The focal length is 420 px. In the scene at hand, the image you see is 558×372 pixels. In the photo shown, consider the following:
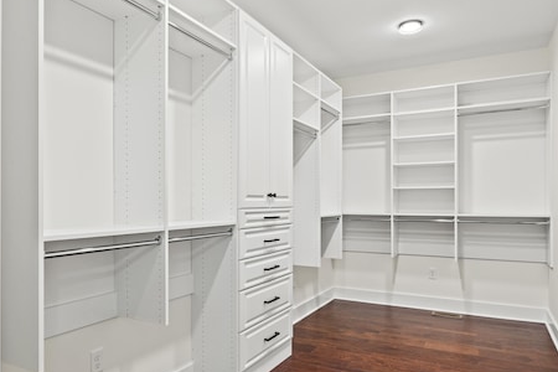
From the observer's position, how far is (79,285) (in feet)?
6.54

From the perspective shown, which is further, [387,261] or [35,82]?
[387,261]

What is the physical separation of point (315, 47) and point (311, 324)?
9.21 feet

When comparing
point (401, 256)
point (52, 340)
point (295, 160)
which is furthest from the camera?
point (401, 256)

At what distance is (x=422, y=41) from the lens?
428 cm

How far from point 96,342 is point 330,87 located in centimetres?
351

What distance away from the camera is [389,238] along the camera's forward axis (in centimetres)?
504

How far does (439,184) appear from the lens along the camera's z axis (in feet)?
15.6

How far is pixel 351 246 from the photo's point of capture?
5.26m

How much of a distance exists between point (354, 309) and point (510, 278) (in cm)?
166

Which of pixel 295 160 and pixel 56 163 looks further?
pixel 295 160

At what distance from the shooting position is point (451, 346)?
3590 mm

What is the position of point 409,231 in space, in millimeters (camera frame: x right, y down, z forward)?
(1510, 530, 4938)

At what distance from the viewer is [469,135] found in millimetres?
4693

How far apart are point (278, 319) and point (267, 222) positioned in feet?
2.46

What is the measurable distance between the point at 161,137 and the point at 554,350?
358 centimetres

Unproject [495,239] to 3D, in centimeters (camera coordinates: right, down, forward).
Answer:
(230, 58, 457)

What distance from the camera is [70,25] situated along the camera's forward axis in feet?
6.62

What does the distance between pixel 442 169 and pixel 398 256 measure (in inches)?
44.0

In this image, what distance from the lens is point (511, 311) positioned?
176 inches

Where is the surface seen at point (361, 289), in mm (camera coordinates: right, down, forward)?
(1012, 1282, 5197)

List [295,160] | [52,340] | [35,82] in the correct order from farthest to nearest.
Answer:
[295,160]
[52,340]
[35,82]
